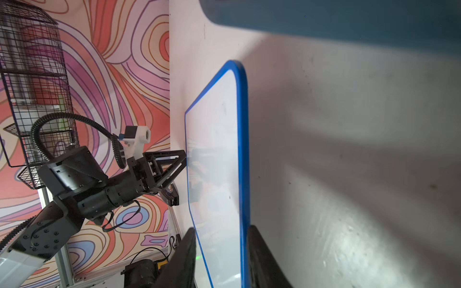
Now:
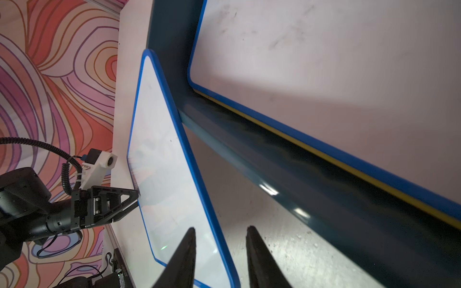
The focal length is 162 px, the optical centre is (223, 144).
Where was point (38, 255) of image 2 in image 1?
[120, 226]
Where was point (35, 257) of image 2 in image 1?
[118, 227]
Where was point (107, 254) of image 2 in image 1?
[171, 237]
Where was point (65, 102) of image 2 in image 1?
[127, 89]
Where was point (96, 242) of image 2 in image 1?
[162, 219]
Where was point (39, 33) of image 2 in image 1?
[99, 20]
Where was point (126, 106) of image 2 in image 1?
[179, 86]
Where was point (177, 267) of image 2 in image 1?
on the gripper
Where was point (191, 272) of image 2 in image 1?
on the gripper
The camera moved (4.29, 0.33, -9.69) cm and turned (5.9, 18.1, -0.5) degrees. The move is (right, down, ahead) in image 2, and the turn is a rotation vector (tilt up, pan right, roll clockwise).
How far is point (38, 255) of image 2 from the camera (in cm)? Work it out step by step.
Match in image 1: (120, 226)
Lens distortion: small, but non-square pixels can throw off triangulation
Depth ≈ 55.1 cm
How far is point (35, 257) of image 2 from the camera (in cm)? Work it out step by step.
Match in image 1: (118, 227)
Lens distortion: small, but non-square pixels can throw off triangulation
Depth ≈ 55.1 cm
